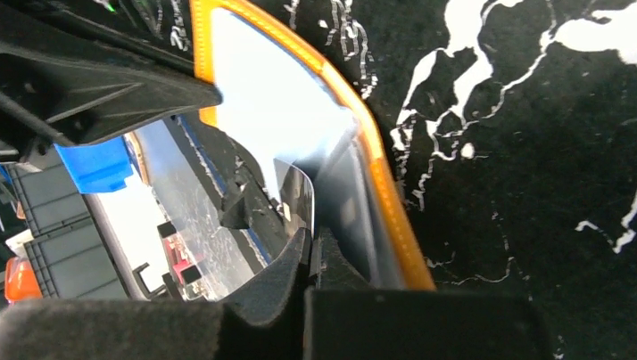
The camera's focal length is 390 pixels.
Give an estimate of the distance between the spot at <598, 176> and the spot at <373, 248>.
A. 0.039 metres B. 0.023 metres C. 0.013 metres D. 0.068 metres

D

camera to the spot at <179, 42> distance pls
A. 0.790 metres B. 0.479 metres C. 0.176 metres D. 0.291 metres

D

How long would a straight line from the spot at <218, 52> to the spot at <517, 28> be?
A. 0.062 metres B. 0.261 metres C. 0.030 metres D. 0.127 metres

D

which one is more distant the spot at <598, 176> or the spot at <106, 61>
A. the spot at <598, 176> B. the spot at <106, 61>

B

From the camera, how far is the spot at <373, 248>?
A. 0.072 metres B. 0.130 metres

B

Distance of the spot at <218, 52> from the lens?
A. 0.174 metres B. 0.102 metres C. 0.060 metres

A

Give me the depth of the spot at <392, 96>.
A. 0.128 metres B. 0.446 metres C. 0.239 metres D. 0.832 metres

A

